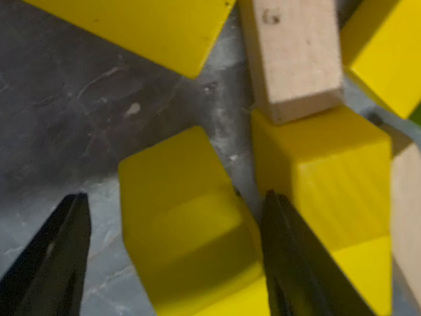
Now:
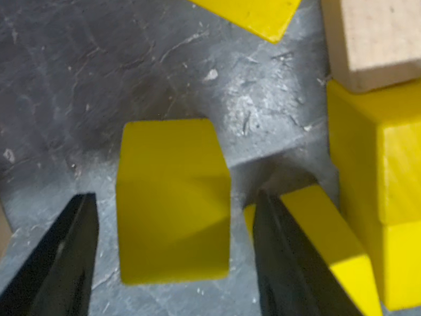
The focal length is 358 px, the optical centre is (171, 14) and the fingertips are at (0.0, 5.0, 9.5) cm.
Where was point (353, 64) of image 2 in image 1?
[272, 97]
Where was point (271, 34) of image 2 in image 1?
[188, 70]
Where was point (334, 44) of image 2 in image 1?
[256, 75]
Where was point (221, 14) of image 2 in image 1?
[135, 51]
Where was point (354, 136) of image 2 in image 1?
[275, 168]
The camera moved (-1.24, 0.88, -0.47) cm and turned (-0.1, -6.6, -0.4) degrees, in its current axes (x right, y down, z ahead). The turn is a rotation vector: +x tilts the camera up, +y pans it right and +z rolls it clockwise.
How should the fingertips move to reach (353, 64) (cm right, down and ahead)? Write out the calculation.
Same point in image 1: (272, 97)
Lens distortion: small, but non-square pixels can throw off triangulation
Depth ≈ 10.5 cm
Right of the camera = (x − centre x) × depth ÷ focal length = (353 − 171) × 10.5 ÷ 358 = 5.3 cm
Down from the camera = (y − centre y) × depth ÷ focal length = (64 − 14) × 10.5 ÷ 358 = 1.5 cm
Offset = (right, down, depth) − fingertips = (5.3, 1.5, 10.5) − (0.0, 5.0, 9.5) = (5.3, -3.5, 1.0) cm
Between the fingers? no
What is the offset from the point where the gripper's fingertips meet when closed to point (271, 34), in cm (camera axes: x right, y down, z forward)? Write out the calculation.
Same point in image 1: (188, 70)
Lens distortion: small
Without the rotation = (188, 70) rotated by (0.1, 6.6, 0.4) degrees = (229, 70)
Disparity in x = 229 − 271 = -42 px
Pixels from centre = 229 − 171 = 58 px
Depth = (focal length × move right − pixels from centre × move ahead) ÷ disparity = (358 × (-1.24) − 58 × (-0.47)) ÷ (-42) = (-443.92 − (-27.26)) ÷ (-42) = -416.66 ÷ (-42) = 9.9 cm
Right of the camera = (x − centre x) × depth ÷ focal length = (271 − 171) × 9.9 ÷ 358 = 2.8 cm
Down from the camera = (y − centre y) × depth ÷ focal length = (34 − 14) × 9.9 ÷ 358 = 0.6 cm
Offset = (right, down, depth) − fingertips = (2.8, 0.6, 9.9) − (0.0, 5.0, 9.5) = (2.8, -4.4, 0.4) cm
Between the fingers? no
